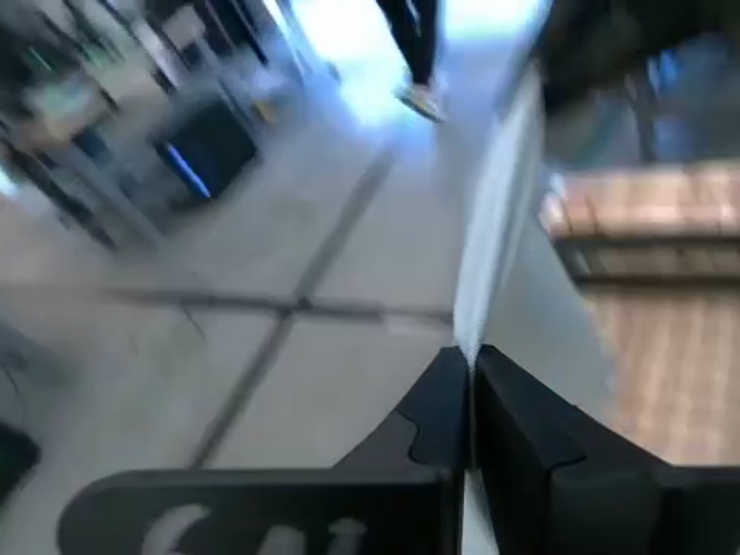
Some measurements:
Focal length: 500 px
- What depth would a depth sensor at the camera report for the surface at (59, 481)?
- 209 cm
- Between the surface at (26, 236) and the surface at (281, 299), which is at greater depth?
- The surface at (26, 236)
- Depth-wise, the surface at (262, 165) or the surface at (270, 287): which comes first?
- The surface at (270, 287)
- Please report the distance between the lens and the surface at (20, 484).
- 219 cm
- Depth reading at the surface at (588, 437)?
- 6 cm
